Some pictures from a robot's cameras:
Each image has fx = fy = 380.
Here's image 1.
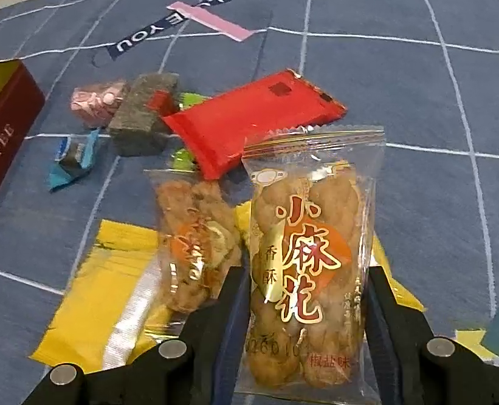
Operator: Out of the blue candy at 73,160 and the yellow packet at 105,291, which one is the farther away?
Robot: The blue candy.
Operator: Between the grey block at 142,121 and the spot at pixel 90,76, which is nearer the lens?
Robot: The grey block at 142,121.
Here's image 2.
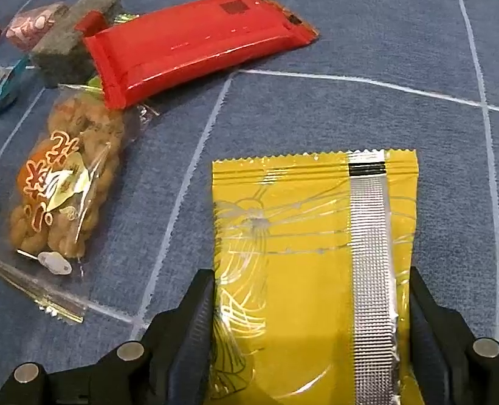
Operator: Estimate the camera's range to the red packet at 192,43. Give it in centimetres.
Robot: 16.5 centimeters.
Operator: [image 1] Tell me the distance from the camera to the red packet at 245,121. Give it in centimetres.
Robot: 23.1 centimeters.
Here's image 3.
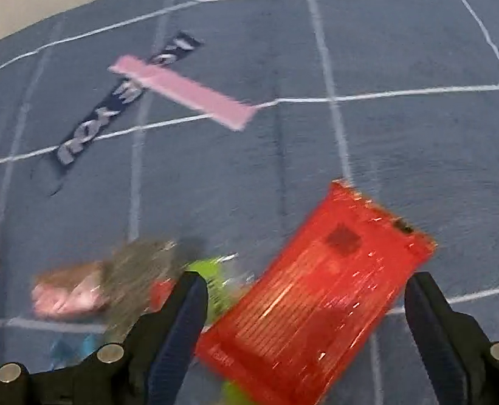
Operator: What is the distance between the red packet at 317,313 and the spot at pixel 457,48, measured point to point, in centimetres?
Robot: 19.8 centimeters.
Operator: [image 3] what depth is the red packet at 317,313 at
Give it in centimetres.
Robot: 15.1 centimeters.
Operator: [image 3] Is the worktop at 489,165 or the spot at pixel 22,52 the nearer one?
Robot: The worktop at 489,165.
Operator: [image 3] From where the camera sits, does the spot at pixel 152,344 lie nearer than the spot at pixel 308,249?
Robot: Yes.
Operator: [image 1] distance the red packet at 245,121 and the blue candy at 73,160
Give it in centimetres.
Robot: 12.2 centimeters.
